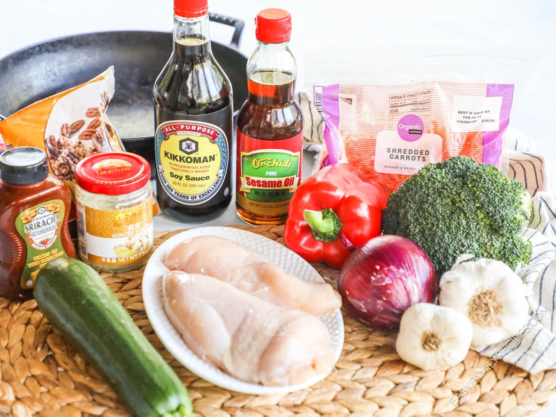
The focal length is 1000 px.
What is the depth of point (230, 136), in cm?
96.8
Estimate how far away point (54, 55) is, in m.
1.151
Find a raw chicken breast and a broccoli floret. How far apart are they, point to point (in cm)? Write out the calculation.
Raw chicken breast: pixel (251, 274), depth: about 87.0 cm
Broccoli floret: pixel (462, 213), depth: about 90.3 cm
Difference in the image plane: about 19.6 cm
Depth difference = 90.3 - 87.0 = 3.3 cm
Straight-line distance = sqrt(difference in the image plane^2 + depth difference^2) = sqrt(19.6^2 + 3.3^2) = 19.9 cm
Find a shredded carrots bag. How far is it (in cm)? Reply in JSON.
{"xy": [412, 126], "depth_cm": 100.8}
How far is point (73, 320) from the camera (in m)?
0.822
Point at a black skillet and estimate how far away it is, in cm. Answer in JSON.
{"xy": [92, 61], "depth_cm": 117.7}
